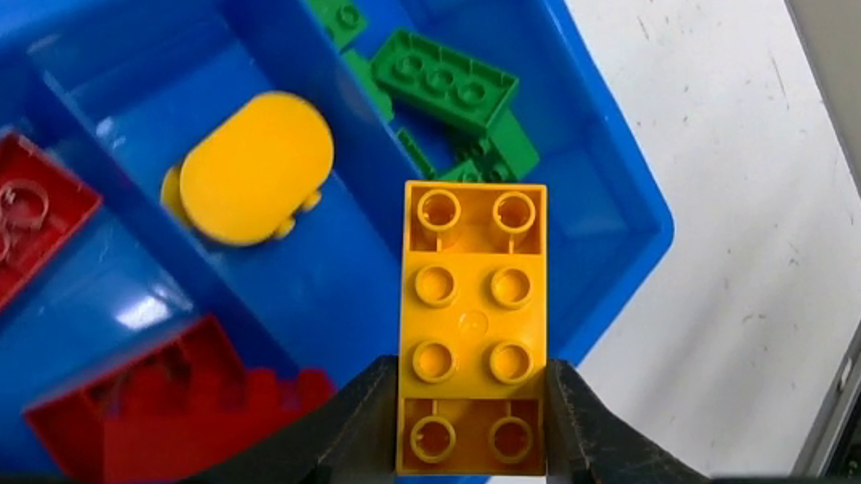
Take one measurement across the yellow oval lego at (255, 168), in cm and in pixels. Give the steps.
True span ≈ 3.8 cm
Edges: (220, 127), (293, 212)
Apparent span = √((293 − 220)² + (212 − 127)²) = 112 px
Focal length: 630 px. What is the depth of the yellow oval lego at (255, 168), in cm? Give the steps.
Depth = focal length × true span ÷ apparent span = 630 × 3.8 ÷ 112 = 21.4 cm
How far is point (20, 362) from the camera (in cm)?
21.1
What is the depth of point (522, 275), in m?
0.134
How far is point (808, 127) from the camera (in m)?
0.560
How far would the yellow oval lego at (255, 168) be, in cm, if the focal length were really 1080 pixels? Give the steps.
Depth = focal length × true span ÷ apparent span = 1080 × 3.8 ÷ 112 = 36.6 cm
